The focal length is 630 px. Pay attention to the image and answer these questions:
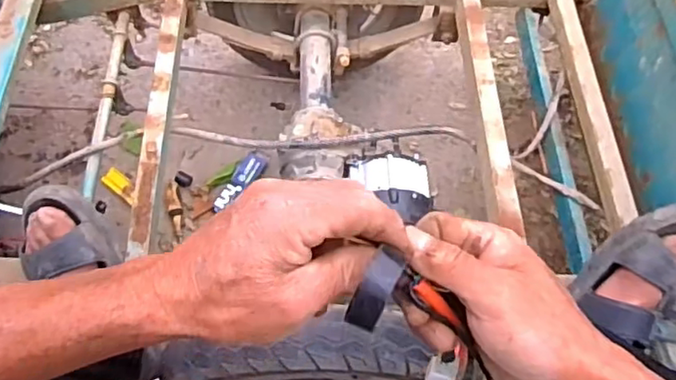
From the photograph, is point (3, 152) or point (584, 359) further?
point (3, 152)

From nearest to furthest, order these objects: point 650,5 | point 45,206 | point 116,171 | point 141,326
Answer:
1. point 141,326
2. point 45,206
3. point 650,5
4. point 116,171

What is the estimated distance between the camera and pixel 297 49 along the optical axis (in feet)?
3.93

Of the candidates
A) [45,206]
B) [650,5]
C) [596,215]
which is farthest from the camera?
[650,5]

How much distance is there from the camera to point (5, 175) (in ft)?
4.04

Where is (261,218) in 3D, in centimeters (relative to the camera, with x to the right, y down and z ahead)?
(-3.8, 1.4, 30.7)

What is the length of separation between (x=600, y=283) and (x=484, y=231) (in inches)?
18.26

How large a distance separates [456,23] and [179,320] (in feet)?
3.11

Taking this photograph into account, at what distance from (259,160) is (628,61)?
0.68m

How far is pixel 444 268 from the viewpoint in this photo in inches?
13.42

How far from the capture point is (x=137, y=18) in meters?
1.23

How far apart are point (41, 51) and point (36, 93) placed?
0.13 m

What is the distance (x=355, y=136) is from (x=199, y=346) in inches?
17.07

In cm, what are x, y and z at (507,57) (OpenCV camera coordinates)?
(38.6, -30.5, 146.5)

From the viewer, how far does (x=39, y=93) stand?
52.80 inches

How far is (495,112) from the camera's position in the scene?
95.4cm

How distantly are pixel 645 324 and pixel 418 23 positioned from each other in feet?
2.26

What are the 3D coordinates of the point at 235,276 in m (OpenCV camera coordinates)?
(-0.050, 0.042, 0.301)

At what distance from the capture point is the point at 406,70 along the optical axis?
142.4 centimetres

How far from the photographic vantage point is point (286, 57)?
1.22 meters

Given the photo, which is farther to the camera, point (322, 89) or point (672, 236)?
point (322, 89)

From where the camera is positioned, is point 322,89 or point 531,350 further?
point 322,89

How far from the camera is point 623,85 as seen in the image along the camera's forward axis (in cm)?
104.2
